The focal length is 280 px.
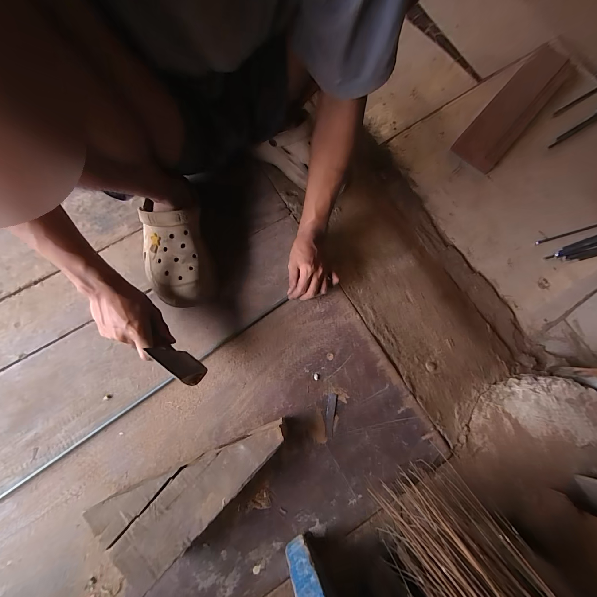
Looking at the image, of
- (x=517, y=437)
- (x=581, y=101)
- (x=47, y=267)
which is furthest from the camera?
(x=581, y=101)

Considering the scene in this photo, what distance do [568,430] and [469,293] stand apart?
333 mm

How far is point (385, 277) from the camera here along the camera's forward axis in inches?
23.26

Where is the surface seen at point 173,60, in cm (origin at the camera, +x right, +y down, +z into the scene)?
(-12.8, -24.3, 28.8)

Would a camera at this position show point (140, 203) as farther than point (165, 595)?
Yes

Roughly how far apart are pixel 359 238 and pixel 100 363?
22.25 inches

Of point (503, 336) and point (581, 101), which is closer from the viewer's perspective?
point (503, 336)

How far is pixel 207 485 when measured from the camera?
0.393 meters

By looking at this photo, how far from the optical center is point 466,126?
0.809 meters

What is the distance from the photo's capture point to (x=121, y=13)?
22.5 cm

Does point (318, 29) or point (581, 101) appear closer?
point (318, 29)

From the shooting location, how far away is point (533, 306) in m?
0.717

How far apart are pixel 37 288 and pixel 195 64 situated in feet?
1.694

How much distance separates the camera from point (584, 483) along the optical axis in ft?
1.470

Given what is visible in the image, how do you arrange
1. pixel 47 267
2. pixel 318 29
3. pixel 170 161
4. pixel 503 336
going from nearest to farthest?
pixel 318 29
pixel 170 161
pixel 47 267
pixel 503 336

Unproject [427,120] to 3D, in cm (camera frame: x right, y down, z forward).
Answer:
(39.3, -53.8, 82.5)

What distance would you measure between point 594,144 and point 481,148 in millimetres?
492

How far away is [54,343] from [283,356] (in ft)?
1.386

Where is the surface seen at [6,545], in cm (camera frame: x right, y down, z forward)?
(-46.9, 39.8, 45.4)

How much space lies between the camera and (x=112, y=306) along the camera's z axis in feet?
1.333

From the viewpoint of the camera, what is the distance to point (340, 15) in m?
0.274

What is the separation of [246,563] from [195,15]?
0.692 meters

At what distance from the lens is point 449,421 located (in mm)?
490
